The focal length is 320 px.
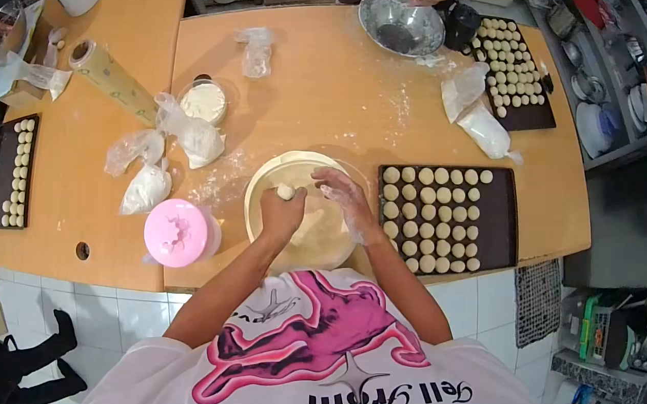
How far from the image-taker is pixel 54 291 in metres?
1.22

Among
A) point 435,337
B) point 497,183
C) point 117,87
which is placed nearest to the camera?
point 435,337

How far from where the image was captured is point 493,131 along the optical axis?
0.69 m

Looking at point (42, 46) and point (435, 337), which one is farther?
point (42, 46)

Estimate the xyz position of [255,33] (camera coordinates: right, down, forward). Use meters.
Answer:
(-0.148, -0.397, 0.654)

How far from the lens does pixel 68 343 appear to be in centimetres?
111.3

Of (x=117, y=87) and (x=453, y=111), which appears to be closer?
(x=117, y=87)

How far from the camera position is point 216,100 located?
2.143ft

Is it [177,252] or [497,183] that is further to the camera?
[497,183]

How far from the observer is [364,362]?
0.834 feet

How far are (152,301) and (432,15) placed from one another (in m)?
1.60

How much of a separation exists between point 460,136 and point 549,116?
33.0cm

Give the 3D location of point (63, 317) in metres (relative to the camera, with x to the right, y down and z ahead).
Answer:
(-1.354, 0.675, 1.184)

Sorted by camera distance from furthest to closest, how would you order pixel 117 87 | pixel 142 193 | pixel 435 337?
pixel 142 193 → pixel 117 87 → pixel 435 337

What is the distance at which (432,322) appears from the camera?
0.42 metres

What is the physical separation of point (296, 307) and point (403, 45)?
2.255 feet

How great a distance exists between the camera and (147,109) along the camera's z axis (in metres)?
0.59

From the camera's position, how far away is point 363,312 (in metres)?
0.36

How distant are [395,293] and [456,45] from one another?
0.66 metres

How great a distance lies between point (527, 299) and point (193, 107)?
1.76m

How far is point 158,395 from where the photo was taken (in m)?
0.19

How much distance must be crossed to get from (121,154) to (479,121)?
86.7 cm

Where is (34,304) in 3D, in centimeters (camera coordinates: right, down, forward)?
(-161.2, 65.5, 116.7)
